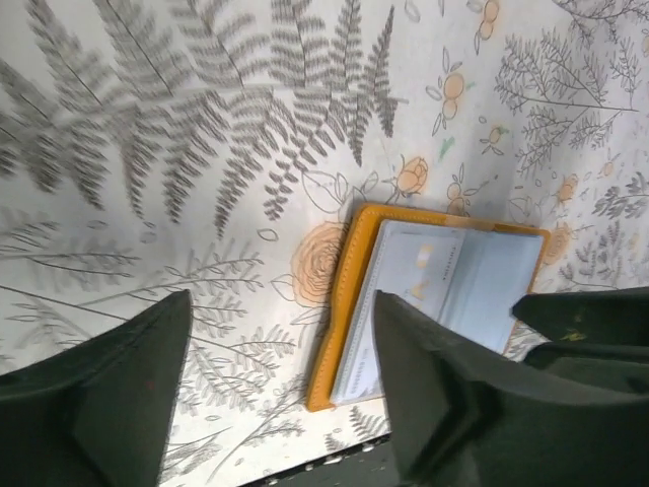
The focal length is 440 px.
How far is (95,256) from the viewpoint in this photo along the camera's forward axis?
5.36 inches

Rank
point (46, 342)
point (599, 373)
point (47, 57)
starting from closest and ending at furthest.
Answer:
point (47, 57) < point (46, 342) < point (599, 373)

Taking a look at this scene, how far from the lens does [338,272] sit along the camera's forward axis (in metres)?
0.197

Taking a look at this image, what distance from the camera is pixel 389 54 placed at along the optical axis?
0.177 metres

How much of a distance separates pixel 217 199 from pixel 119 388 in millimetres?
85

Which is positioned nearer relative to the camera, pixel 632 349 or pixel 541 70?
pixel 632 349

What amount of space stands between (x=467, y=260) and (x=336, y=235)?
0.288ft

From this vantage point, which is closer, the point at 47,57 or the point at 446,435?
the point at 446,435

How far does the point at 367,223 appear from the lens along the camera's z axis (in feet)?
0.637

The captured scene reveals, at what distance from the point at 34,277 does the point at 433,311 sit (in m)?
0.185

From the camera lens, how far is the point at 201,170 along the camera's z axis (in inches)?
5.82

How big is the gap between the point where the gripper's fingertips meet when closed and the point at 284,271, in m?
0.034

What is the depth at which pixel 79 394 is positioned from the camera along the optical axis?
0.216 ft

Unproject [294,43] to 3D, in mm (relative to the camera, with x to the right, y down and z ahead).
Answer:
(-11, -70, 153)

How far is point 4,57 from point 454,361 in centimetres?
13.3

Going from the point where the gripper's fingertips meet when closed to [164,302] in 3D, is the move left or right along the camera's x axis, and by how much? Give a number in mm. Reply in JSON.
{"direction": "left", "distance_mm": 32}

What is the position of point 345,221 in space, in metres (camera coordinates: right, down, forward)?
(0.009, -0.009, 0.192)

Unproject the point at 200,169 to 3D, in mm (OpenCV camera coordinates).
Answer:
(-43, -25, 147)

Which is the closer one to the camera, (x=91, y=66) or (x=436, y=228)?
(x=91, y=66)

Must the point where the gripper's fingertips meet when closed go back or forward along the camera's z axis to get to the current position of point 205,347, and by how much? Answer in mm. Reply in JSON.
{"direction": "forward", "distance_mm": 23}

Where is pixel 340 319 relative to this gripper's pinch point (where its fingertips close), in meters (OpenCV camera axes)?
(0.021, 0.015, 0.055)

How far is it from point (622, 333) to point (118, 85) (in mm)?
237

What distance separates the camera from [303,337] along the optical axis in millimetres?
200

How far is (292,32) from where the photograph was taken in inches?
5.95

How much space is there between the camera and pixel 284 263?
0.180 metres

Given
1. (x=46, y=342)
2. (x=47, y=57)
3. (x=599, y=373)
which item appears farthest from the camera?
(x=599, y=373)

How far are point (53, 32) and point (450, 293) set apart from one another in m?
0.209
